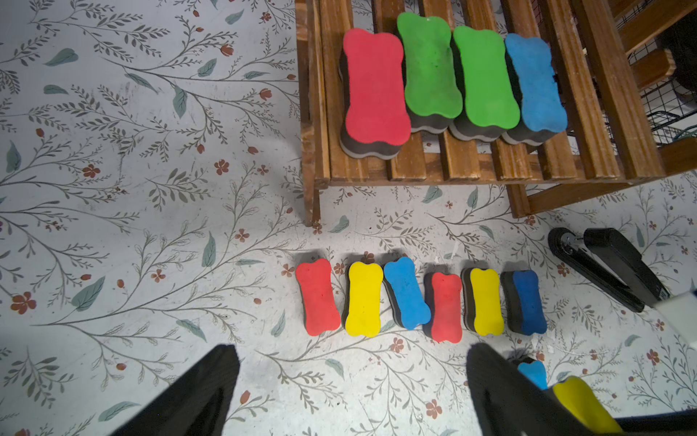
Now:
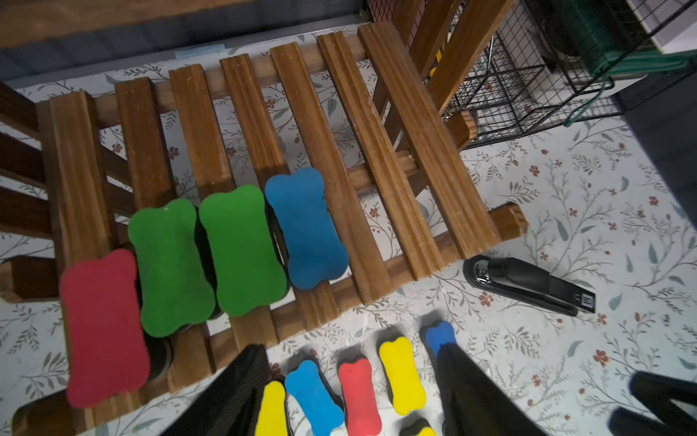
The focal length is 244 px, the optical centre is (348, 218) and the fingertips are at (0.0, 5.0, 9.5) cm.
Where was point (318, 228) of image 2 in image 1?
[544, 87]
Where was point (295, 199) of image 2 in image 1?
[528, 58]
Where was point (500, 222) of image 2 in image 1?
[669, 157]
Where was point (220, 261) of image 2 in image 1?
[469, 78]
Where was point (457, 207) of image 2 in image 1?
[634, 133]
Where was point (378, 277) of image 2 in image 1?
[566, 160]
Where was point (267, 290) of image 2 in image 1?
[504, 116]
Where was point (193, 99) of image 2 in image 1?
out of view
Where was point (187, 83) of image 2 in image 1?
out of view
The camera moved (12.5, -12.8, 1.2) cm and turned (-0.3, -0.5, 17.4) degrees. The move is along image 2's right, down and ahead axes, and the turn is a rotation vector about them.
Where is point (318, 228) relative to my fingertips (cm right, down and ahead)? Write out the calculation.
In image 1: (544, 87)
Lens distortion: small
With the camera's turn undone = (544, 87) rotated by (0.3, 0.5, -17.4) degrees = (499, 31)
Parallax in y = 31 - 228 = -197 px
Pixels from centre = 31 - 218 = -187 px
Depth = (focal length × move down - pixels from centre × move ahead) / parallax = (244 × (-12.8) - (-187) × 1.2) / (-197) = (-3123.2 - (-224.4)) / (-197) = -2898.8 / (-197) = 14.7 cm
Right of the camera = (x - centre x) × depth / focal length = (318 - 348) × 14.7 / 244 = -1.8 cm
Down from the camera = (y - centre y) × depth / focal length = (228 - 218) × 14.7 / 244 = 0.6 cm
From the fingertips = (right, down, depth) - fingertips = (-1.8, 0.6, 14.7) - (0.0, 5.0, 9.5) = (-1.8, -4.4, 5.2) cm
Would the fingertips close on that exact spot? no
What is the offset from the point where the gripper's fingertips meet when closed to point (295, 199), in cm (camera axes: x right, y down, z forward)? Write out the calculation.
In image 1: (528, 58)
Lens distortion: small
With the camera's turn undone = (528, 58) rotated by (0.3, 0.5, -17.4) degrees = (475, 8)
Parallax in y = 8 - 199 = -191 px
Pixels from centre = 8 - 218 = -210 px
Depth = (focal length × move down - pixels from centre × move ahead) / parallax = (244 × (-12.8) - (-210) × 1.2) / (-191) = (-3123.2 - (-252)) / (-191) = -2871.2 / (-191) = 15.0 cm
Right of the camera = (x - centre x) × depth / focal length = (295 - 348) × 15.0 / 244 = -3.3 cm
Down from the camera = (y - centre y) × depth / focal length = (199 - 218) × 15.0 / 244 = -1.2 cm
From the fingertips = (right, down, depth) - fingertips = (-3.3, -1.2, 15.0) - (0.0, 5.0, 9.5) = (-3.3, -6.2, 5.5) cm
Would the fingertips close on that exact spot? no
